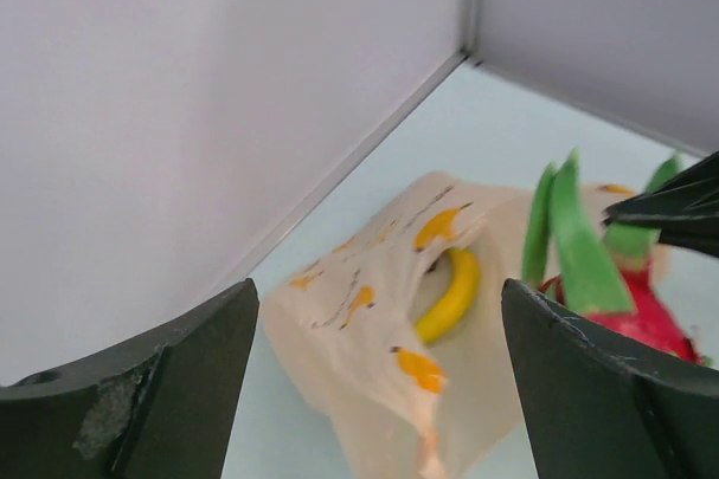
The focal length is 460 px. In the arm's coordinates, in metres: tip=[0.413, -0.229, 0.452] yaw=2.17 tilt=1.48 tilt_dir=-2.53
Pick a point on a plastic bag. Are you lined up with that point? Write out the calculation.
Plastic bag: at (417, 410)
Going straight down, the gripper lands at: (404, 408)
Offset right in the image ≈ 0.009 m
Offset up in the image ≈ -0.003 m
Image right, in the arm's axes = (cos(yaw), sin(yaw)) = (cos(2.17), sin(2.17)) = (-0.564, 0.826)
Image up, in the arm's axes = (-sin(yaw), cos(yaw)) = (-0.826, -0.564)
Move = offset right × image right + offset up × image up = 0.009 × (-0.564, 0.826) + (-0.003) × (-0.826, -0.564) = (-0.003, 0.009) m
New position = tip + move = (0.413, -0.229) + (-0.003, 0.009) = (0.410, -0.220) m
Length of the move = √((-0.003)² + 0.009²) = 0.009 m
Lined up (within 0.02 m)? 0.009 < 0.02, so yes
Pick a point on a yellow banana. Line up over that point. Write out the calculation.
Yellow banana: at (451, 308)
Going straight down, the gripper lands at: (404, 408)
Offset right in the image ≈ 0.051 m
Offset up in the image ≈ 0.182 m
Image right, in the arm's axes = (cos(yaw), sin(yaw)) = (cos(2.17), sin(2.17)) = (-0.564, 0.826)
Image up, in the arm's axes = (-sin(yaw), cos(yaw)) = (-0.826, -0.564)
Move = offset right × image right + offset up × image up = 0.051 × (-0.564, 0.826) + 0.182 × (-0.826, -0.564) = (-0.179, -0.061) m
New position = tip + move = (0.413, -0.229) + (-0.179, -0.061) = (0.234, -0.290) m
Length of the move = √((-0.179)² + (-0.061)²) = 0.189 m
Already lined up (within 0.02 m)? 0.189 ≥ 0.02, so no
